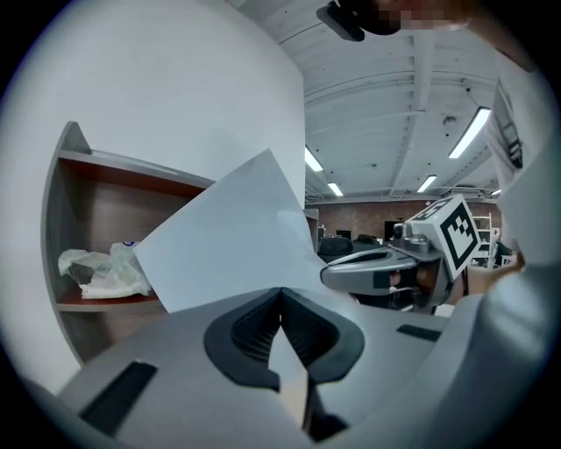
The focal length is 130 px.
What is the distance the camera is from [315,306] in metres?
0.078

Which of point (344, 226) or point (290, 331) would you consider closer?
point (290, 331)

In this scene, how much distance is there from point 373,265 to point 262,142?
0.624m

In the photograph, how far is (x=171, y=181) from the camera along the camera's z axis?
189 millimetres

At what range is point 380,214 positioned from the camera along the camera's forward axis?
4134mm

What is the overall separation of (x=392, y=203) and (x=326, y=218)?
2571 mm

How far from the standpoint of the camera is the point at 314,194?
15.213 feet

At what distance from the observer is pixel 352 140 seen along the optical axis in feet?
6.782

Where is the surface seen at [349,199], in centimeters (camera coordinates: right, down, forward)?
(256.5, -91.7, 460.0)

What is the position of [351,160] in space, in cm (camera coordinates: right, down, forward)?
(165.7, -149.4, 269.9)

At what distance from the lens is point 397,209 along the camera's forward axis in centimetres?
381.8

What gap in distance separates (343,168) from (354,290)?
3.759 meters

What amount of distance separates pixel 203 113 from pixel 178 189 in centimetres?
30.3

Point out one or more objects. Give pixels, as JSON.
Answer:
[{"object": "sheet", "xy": [230, 238]}, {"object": "shelf", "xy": [97, 166]}]

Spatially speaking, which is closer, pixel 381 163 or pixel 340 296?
pixel 340 296

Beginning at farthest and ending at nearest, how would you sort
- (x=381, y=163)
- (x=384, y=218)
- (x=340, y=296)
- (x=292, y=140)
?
(x=384, y=218), (x=381, y=163), (x=292, y=140), (x=340, y=296)

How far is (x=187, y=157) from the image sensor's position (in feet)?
1.006

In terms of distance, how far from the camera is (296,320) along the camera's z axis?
0.281 ft
